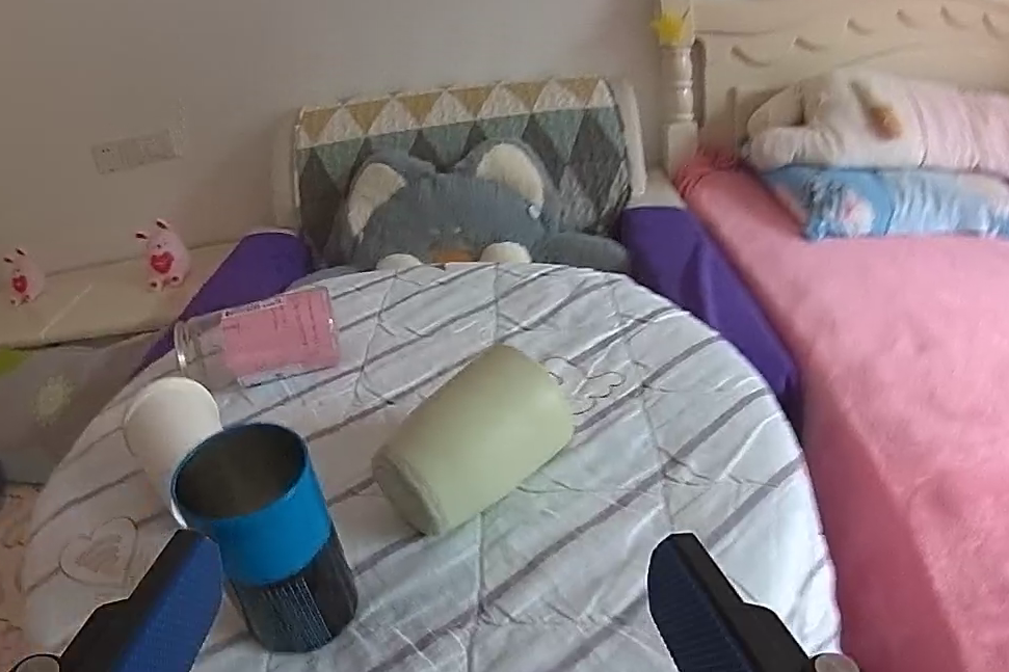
Between the claim that the grey plush is further left than the white cup at pixel (x=169, y=429) and the claim that the white cup at pixel (x=169, y=429) is further left than the grey plush, which is mistaken, the first claim or the second claim?
Answer: The first claim.
Pulling a blind down over this picture from the top, which disappears first: the white cup at pixel (x=169, y=429) or the grey plush?
Answer: The grey plush.
Moving the grey plush and the pale green cup at pixel (x=473, y=437) only sideways so that one eclipses the other as seen from the camera, which gets eclipsed, the pale green cup at pixel (x=473, y=437) or the grey plush?
Answer: The grey plush.
If objects are stored in an array ordered by image column, with index 0 at the left, which gets the last index: the pale green cup at pixel (x=473, y=437) or the blue metal cup at pixel (x=268, y=533)?
Answer: The pale green cup.
Trimming a strip off just one side edge, which side, left or right, would you crop to cut out the white cup at pixel (x=169, y=429) but keep the pale green cup at pixel (x=473, y=437)?
Answer: Left.
Suppose the frame gets spun around a half turn. Would the blue metal cup at pixel (x=268, y=533) then be to the left or right of the grey plush?
Answer: Right.
